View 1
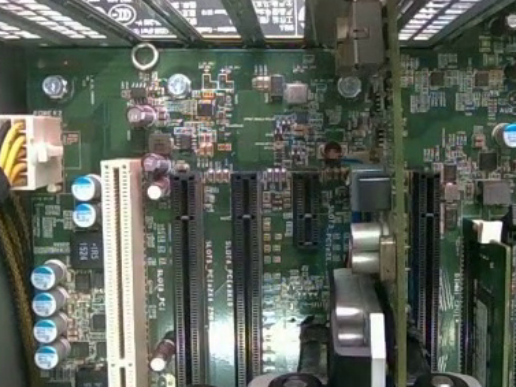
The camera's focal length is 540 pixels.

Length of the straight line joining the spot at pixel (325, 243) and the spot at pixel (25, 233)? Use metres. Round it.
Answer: 0.10
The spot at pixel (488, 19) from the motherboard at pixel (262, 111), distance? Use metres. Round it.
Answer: 0.08
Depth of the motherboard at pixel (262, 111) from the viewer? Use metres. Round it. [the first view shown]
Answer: 0.19
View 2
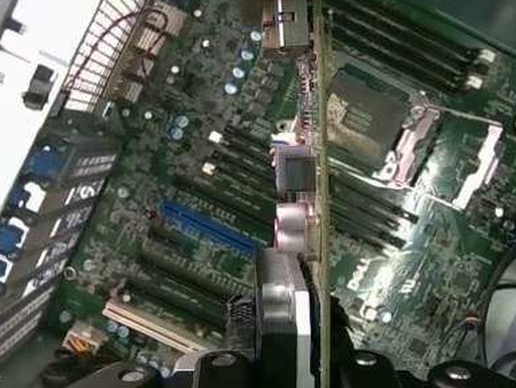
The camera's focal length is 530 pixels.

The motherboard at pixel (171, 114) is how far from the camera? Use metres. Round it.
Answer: 0.37
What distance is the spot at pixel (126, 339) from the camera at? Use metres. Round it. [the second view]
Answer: 0.39
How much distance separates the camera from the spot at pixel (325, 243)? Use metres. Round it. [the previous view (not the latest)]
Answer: 0.19
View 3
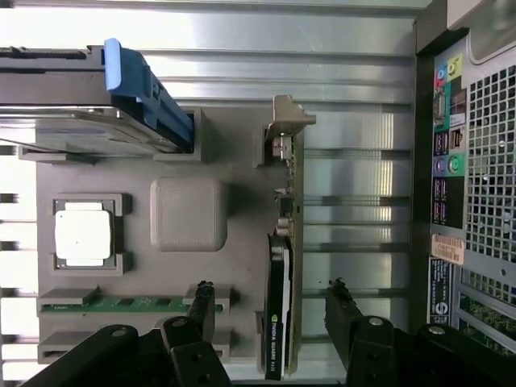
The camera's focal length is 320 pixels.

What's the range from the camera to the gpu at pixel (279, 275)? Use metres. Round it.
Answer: 0.19
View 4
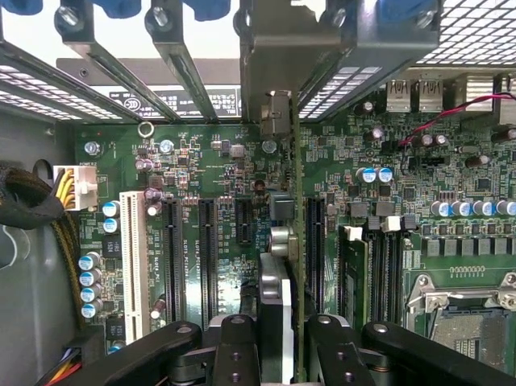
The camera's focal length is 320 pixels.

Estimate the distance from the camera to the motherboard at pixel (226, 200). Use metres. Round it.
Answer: 0.18
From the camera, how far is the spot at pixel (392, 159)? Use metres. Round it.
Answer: 0.19
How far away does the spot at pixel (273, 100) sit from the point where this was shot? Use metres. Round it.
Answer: 0.12
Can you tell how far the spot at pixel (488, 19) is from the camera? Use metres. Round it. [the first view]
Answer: 0.17
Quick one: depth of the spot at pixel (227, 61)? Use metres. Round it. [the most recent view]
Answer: 0.09
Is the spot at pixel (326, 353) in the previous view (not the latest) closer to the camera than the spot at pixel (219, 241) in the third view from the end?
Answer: yes
